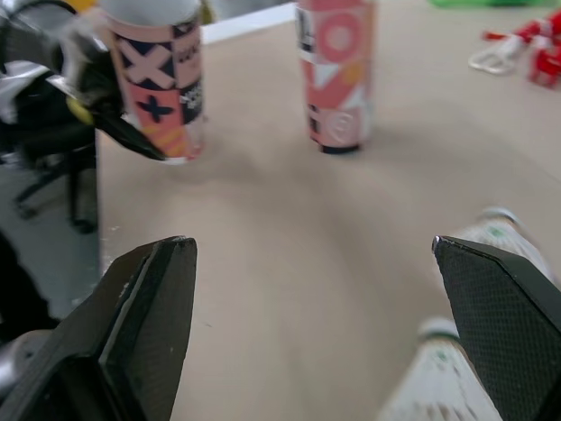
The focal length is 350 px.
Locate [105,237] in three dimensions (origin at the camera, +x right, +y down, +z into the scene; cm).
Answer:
(-16.8, 2.6, 33.7)

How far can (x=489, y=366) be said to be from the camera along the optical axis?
0.075 m

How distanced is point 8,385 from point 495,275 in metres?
0.435

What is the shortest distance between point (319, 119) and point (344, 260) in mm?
151

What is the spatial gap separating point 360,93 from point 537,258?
0.193 m

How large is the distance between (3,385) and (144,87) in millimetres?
314

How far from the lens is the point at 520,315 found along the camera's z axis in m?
0.065

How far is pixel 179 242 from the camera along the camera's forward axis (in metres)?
0.086

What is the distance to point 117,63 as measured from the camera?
27.7cm

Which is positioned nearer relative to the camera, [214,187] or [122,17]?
[122,17]

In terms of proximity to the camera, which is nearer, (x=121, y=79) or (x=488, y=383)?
(x=488, y=383)

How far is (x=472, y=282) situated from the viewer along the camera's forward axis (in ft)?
0.272

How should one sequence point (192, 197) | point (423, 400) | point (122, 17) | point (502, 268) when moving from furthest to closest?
1. point (192, 197)
2. point (122, 17)
3. point (423, 400)
4. point (502, 268)

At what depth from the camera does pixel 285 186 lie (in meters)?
0.341

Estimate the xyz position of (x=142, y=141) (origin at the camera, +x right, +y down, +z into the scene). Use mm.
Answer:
(-129, -65, 329)

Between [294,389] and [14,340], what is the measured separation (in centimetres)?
36.7

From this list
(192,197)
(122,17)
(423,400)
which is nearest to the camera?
(423,400)

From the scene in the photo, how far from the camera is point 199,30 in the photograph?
279 millimetres

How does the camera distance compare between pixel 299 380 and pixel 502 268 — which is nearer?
pixel 502 268

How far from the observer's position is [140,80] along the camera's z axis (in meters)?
0.283

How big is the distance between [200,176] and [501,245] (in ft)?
0.916

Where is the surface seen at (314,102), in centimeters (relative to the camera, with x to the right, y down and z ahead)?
(3.3, -10.4, 34.0)

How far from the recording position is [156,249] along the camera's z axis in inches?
3.08
